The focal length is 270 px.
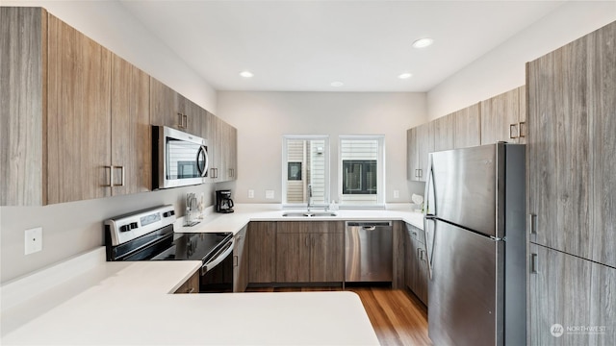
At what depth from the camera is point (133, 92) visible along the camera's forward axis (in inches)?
59.8

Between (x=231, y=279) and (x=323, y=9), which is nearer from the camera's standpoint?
(x=323, y=9)

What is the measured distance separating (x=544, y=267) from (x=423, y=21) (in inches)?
70.8

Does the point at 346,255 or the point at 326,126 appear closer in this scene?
the point at 346,255

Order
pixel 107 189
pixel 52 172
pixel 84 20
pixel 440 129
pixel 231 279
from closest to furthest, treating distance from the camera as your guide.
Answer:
1. pixel 52 172
2. pixel 107 189
3. pixel 84 20
4. pixel 231 279
5. pixel 440 129

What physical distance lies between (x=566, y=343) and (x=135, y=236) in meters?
2.47

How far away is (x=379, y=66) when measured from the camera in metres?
2.99

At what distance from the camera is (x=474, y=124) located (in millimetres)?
2441

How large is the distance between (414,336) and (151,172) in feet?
8.21

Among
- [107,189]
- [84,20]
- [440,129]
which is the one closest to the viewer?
[107,189]

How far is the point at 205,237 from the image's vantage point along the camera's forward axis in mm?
2334

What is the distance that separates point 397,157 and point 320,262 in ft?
6.14

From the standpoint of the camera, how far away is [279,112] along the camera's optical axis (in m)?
3.95

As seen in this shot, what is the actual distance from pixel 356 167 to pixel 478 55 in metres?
2.01

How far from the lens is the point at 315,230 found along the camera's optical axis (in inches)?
132

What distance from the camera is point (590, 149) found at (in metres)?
1.16

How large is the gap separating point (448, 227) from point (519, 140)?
0.78 meters

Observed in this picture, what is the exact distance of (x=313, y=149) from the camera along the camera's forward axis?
4.08 meters

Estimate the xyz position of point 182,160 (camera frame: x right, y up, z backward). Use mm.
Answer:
(-918, 95, -2006)

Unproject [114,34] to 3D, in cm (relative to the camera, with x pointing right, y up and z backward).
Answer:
(-129, 92, -182)

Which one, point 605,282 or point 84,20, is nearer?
point 605,282

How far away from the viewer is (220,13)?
2.00 m

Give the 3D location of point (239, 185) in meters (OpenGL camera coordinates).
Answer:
(-0.99, -0.17, -3.94)
